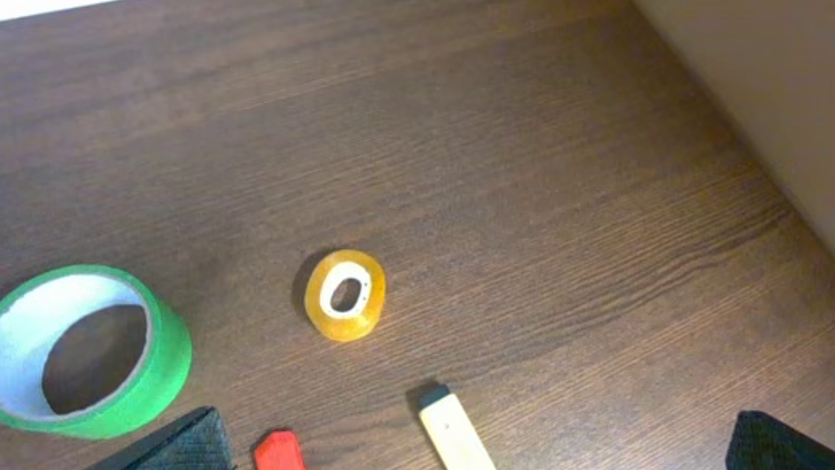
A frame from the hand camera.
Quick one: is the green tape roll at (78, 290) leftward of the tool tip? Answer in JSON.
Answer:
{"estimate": true}
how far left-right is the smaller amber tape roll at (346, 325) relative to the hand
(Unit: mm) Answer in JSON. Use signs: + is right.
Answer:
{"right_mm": -89}
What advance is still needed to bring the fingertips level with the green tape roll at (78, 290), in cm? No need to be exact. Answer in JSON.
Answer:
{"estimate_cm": 19}
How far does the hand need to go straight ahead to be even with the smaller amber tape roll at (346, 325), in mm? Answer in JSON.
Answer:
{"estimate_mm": 211}
